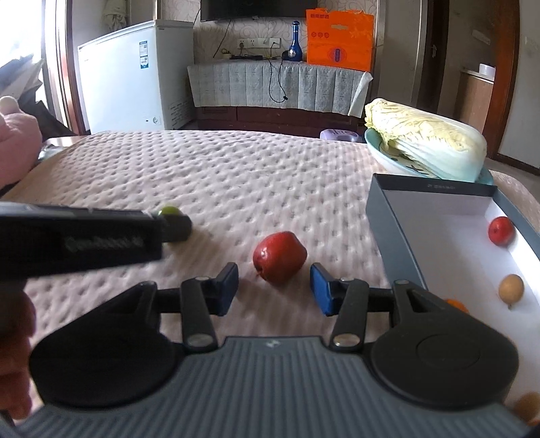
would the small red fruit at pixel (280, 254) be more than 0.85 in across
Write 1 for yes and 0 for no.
1

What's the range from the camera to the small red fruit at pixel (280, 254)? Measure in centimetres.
roughly 15.9 cm

